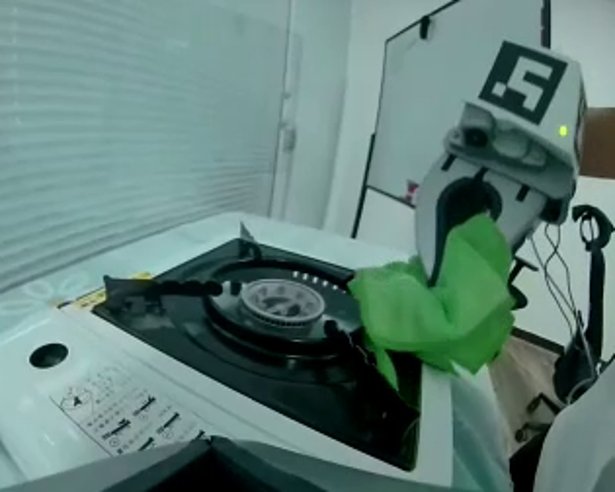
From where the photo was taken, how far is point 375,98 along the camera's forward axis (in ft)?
6.267

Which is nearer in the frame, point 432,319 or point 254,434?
point 254,434

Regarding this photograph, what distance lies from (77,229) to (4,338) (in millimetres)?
360

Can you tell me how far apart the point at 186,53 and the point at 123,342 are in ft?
2.145

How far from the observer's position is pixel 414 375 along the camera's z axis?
0.179 m

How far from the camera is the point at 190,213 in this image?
708 millimetres

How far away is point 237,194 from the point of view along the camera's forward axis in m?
0.920

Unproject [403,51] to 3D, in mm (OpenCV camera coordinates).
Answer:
(544, -993, 1494)

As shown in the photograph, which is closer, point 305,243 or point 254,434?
point 254,434

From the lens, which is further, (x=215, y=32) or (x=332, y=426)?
(x=215, y=32)

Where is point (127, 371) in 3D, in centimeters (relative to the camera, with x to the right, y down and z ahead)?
(-8.7, 6.3, 11.9)

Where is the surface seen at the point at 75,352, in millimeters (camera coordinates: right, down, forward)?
(-124, 57, 119)

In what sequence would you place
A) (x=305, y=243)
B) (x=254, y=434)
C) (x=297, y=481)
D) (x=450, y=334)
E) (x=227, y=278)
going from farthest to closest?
(x=305, y=243), (x=227, y=278), (x=450, y=334), (x=254, y=434), (x=297, y=481)

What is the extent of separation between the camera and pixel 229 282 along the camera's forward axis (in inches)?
9.47

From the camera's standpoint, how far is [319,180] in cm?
190.7

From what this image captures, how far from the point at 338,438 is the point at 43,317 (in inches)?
7.65

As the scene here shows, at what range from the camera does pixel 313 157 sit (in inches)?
68.33

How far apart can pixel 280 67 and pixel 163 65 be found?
0.593 m

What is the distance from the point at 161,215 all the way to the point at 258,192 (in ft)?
1.652

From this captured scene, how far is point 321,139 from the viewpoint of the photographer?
1.768 m

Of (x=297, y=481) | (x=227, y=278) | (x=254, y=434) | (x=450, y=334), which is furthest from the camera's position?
(x=227, y=278)

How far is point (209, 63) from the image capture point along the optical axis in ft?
2.114
